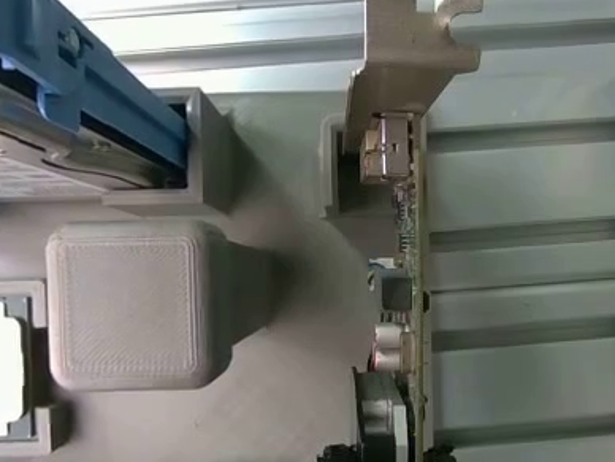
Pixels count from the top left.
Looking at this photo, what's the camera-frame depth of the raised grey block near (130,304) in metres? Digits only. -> 0.106
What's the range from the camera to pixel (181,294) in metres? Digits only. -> 0.106
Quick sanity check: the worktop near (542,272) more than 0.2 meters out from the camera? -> Yes
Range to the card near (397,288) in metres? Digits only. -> 0.157
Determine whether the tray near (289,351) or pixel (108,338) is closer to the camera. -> pixel (108,338)
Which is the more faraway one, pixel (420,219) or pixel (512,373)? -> pixel (512,373)
